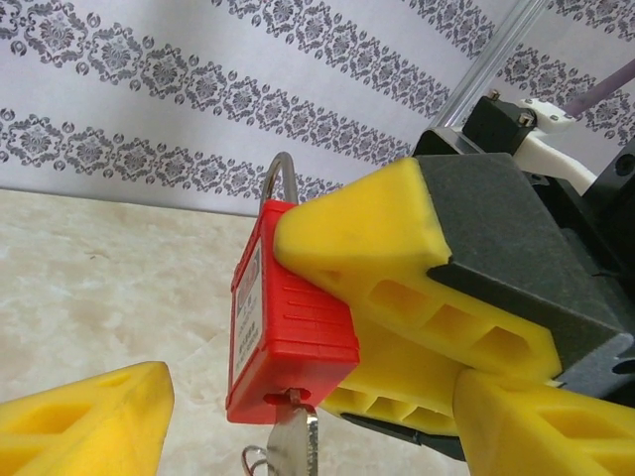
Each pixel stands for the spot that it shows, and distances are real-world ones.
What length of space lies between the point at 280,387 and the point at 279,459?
2.0 cm

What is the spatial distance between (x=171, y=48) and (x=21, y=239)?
0.288 m

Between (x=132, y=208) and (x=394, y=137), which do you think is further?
(x=394, y=137)

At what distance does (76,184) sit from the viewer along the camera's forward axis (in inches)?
21.04

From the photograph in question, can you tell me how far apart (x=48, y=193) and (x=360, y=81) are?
51.2 centimetres

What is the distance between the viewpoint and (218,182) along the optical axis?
2.175 feet

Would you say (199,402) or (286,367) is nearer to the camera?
(286,367)

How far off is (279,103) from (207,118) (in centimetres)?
11.8

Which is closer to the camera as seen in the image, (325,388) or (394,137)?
(325,388)

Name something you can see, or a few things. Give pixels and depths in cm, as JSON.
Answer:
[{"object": "red padlock", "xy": [288, 337], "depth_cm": 7.7}, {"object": "key", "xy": [294, 448], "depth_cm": 8.3}]

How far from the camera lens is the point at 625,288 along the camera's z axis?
0.089 meters

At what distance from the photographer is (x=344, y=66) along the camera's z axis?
2.090 ft

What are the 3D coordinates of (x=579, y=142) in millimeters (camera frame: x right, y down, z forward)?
(468, -172, 672)

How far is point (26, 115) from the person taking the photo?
449 millimetres

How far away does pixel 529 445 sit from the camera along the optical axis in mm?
64

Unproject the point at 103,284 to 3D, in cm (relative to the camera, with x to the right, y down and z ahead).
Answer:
(-24.0, 5.0, 44.9)

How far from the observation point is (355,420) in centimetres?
12.0

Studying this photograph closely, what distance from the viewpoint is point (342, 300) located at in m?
0.087
